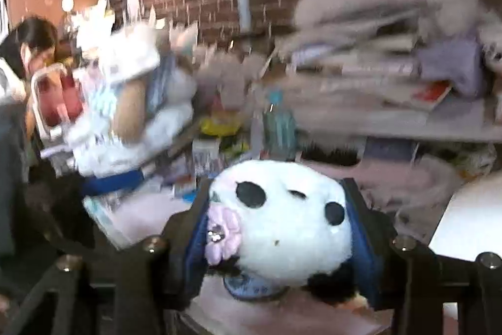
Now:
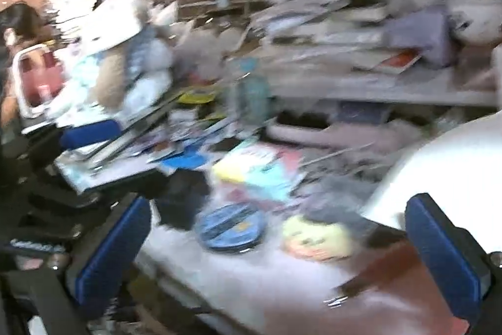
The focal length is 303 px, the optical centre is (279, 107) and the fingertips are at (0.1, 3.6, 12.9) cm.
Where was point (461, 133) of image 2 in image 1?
out of view
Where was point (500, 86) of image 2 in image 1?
out of view
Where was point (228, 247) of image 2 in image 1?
[254, 298]
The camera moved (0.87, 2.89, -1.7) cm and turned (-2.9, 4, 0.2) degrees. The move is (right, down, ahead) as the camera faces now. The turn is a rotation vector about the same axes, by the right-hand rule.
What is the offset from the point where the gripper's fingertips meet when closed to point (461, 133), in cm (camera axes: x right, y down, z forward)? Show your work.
In image 1: out of view, so can't triangulate
Depth by eye ≈ 17.7 cm
Right of the camera ≈ 12.3 cm
Down from the camera ≈ 1.8 cm
Offset = (right, down, depth) - fingertips = (12.3, 1.8, 17.7) - (0.1, 3.6, 12.9) = (12.2, -1.8, 4.8) cm
Between the fingers? no
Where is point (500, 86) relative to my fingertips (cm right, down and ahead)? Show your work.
In image 1: out of view, so can't triangulate
Depth by eye ≈ 21.9 cm
Right of the camera ≈ 19.9 cm
Down from the camera ≈ -1.9 cm
Offset = (right, down, depth) - fingertips = (19.9, -1.9, 21.9) - (0.1, 3.6, 12.9) = (19.8, -5.5, 9.0) cm
Between the fingers? no
